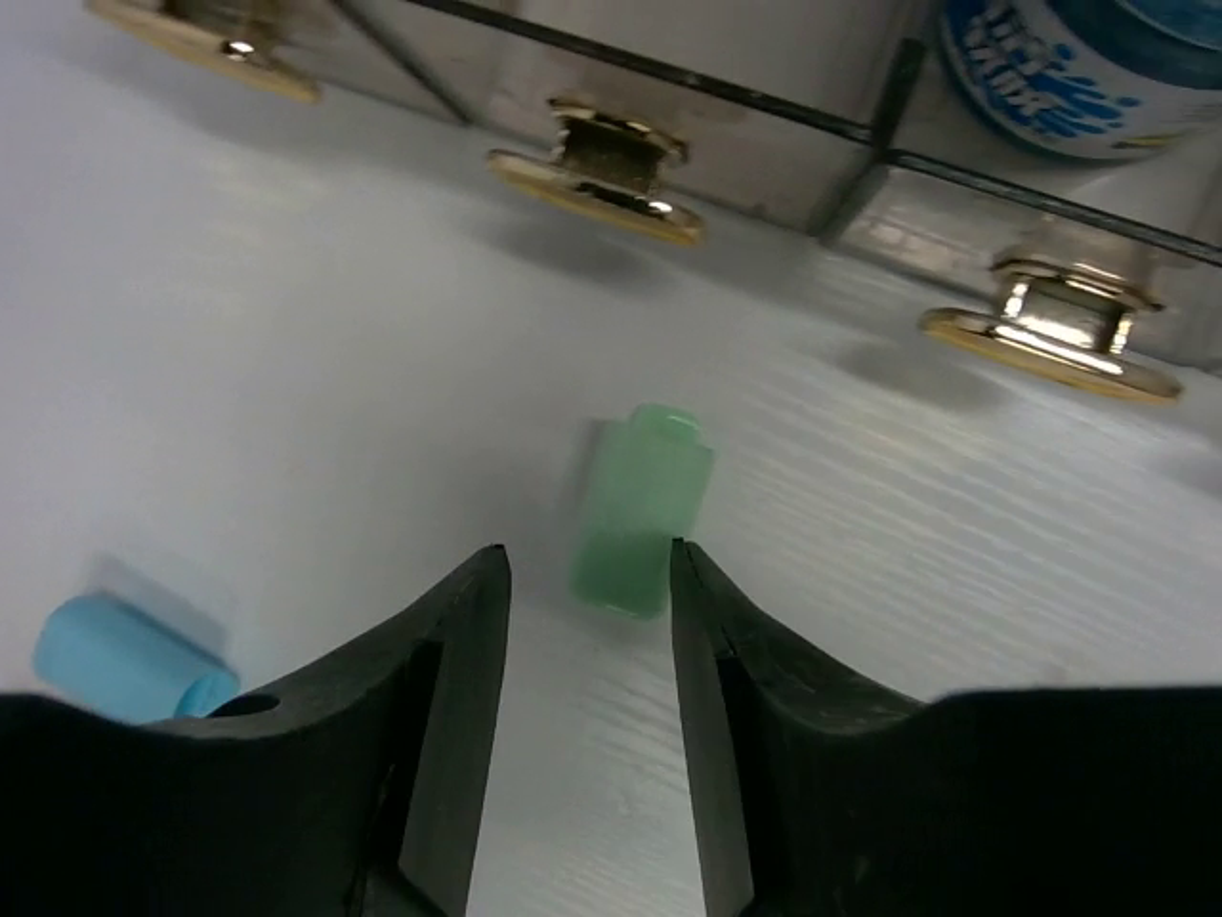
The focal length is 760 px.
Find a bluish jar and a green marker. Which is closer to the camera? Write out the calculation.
Bluish jar: pixel (1079, 77), depth ≈ 11.4 cm
Green marker: pixel (652, 469), depth ≈ 15.4 cm
Comparison: 11.4 < 15.4
Closer to the camera: bluish jar
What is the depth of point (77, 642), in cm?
17.6
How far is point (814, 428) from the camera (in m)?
0.163
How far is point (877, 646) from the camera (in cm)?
16.6
